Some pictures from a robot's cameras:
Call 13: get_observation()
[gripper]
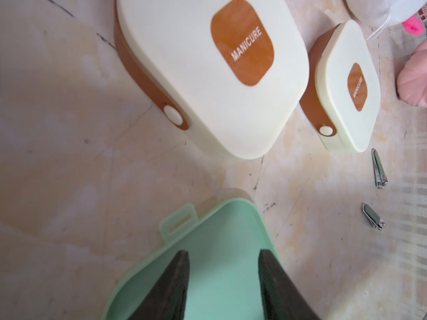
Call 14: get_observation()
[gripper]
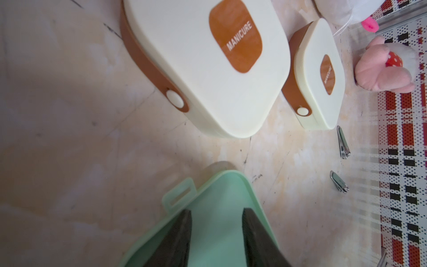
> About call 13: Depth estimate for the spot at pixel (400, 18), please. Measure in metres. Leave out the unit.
0.193
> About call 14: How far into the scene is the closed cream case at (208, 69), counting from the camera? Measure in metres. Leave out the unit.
0.081
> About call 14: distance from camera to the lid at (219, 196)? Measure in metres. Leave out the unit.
0.110
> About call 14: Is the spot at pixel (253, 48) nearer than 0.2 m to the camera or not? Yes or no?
Yes
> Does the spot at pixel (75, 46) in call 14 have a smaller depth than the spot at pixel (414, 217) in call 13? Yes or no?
Yes
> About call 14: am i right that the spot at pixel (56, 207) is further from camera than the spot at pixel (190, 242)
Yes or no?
No
